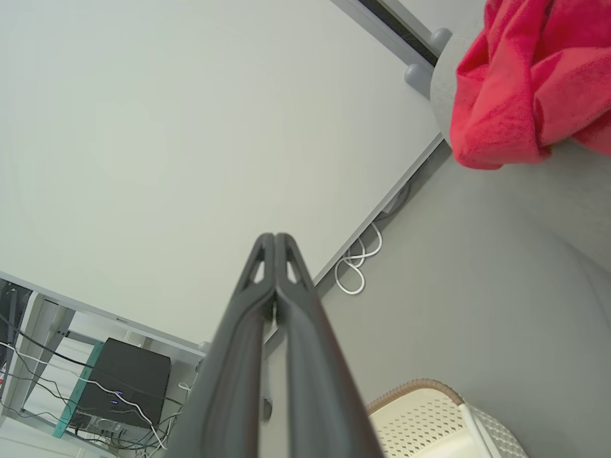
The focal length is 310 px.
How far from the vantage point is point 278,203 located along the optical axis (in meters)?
0.760

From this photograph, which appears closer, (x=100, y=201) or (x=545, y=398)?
(x=545, y=398)

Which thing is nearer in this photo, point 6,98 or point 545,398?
point 545,398

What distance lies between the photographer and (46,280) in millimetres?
771

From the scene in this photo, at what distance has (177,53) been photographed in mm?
565

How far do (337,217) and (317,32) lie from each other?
413 mm

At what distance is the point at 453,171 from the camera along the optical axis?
757 mm

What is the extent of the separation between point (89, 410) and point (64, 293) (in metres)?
1.133

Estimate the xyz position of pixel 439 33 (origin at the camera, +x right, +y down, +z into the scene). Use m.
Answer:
(0.261, -0.383, 0.618)

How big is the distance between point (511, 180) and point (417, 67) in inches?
17.12

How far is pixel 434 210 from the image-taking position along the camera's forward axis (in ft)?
2.469

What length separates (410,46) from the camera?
63.3cm

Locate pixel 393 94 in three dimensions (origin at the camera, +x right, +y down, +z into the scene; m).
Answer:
(0.184, -0.285, 0.672)

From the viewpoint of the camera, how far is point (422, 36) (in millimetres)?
621

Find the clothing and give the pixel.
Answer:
[566,70]

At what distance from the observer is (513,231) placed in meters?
0.577

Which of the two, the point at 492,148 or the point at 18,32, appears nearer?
the point at 492,148

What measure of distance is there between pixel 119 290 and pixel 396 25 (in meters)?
0.921
